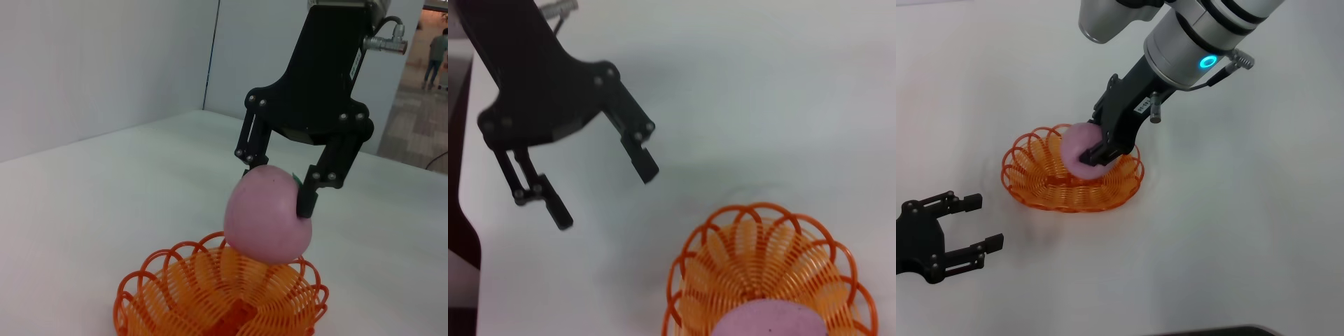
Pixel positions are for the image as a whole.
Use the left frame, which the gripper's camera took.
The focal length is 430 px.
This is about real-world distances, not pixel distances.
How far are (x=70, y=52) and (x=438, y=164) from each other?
2338mm

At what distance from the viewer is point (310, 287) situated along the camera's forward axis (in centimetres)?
31.6

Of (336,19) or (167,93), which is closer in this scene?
(336,19)

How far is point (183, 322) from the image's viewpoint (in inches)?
11.68

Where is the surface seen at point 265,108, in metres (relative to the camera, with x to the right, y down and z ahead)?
(0.030, -0.039, 0.272)

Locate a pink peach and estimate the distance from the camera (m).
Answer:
(266, 216), 0.259 m

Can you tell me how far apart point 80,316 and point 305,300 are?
0.160 m

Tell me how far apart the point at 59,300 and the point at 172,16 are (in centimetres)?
53.9

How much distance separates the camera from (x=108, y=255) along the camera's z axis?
0.373m

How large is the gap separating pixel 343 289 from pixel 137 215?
21.3 centimetres

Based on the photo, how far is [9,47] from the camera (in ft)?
1.561

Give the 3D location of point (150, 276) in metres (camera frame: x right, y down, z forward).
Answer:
(-0.047, 0.074, 0.296)

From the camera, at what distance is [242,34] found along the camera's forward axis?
0.836m

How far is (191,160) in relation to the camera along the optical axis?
619 mm

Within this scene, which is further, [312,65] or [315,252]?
[315,252]

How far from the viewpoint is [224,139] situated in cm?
73.9

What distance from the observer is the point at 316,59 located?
0.859 feet

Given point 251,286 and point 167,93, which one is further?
point 167,93
